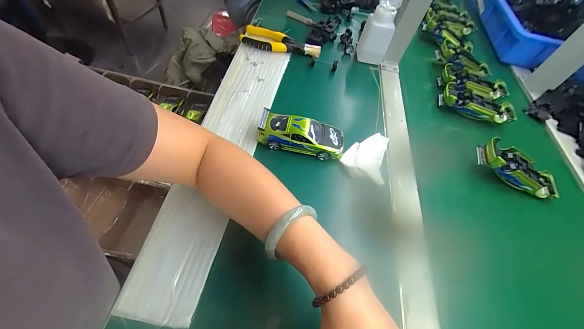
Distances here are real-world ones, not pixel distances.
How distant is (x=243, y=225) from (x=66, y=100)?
0.185 metres

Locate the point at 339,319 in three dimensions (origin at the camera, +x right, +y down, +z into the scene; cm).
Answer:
(3.6, 11.7, 19.4)

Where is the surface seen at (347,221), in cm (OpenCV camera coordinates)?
(7.9, 8.1, 36.4)

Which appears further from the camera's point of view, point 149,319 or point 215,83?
point 215,83

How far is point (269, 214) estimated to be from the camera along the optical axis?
24.8 cm

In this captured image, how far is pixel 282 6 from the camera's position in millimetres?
656

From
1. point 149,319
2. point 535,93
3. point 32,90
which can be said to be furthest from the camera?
point 535,93

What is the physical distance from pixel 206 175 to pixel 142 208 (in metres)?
0.384

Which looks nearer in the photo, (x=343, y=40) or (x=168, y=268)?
(x=168, y=268)

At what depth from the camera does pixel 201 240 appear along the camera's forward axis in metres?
0.296

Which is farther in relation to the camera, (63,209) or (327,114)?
(327,114)

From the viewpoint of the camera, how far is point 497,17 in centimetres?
68.4

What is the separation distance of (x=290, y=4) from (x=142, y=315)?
76.4 cm

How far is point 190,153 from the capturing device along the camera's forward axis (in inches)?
10.70

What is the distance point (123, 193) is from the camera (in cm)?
57.2

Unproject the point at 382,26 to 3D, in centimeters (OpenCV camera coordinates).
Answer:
(17.5, -26.5, 49.5)

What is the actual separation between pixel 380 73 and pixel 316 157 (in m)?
0.293

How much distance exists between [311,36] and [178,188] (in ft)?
1.488

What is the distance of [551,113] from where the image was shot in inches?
20.66

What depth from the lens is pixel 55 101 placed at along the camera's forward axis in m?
0.168

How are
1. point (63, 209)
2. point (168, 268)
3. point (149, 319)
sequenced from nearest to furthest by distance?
point (63, 209)
point (149, 319)
point (168, 268)

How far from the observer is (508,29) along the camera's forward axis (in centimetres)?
62.5

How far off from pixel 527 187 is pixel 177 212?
515mm
